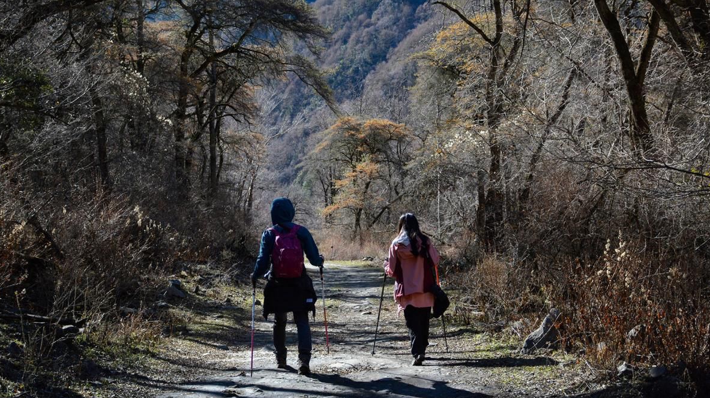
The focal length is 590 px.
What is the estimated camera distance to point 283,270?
631cm

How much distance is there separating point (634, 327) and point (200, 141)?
71.0 feet

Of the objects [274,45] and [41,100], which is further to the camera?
[274,45]

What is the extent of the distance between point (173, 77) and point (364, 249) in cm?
1679

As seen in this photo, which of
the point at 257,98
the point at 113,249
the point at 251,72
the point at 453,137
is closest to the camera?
the point at 113,249

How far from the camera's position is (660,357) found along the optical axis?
4.93 m

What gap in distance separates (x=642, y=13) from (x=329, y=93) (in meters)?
9.49

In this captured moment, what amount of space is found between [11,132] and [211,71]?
516 inches

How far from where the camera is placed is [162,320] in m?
9.12

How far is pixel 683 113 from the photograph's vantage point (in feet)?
26.9

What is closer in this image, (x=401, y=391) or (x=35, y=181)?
(x=401, y=391)

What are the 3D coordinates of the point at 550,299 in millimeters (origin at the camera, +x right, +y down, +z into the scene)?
(2486, 1289, 7509)

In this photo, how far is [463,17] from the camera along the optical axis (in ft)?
39.1

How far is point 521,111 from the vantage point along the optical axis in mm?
9189

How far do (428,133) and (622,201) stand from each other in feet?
48.8

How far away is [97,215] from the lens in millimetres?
9495

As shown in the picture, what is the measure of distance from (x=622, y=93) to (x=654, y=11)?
1.36 m

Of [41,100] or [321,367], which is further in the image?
[41,100]

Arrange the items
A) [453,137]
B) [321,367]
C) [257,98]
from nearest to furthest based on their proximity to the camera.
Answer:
[321,367] < [453,137] < [257,98]

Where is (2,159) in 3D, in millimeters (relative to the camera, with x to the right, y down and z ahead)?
(-4947, -552, 8294)

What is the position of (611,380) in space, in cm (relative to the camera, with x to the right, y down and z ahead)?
(215, 152, 494)

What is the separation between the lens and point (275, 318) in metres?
6.60

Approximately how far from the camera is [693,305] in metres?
5.50
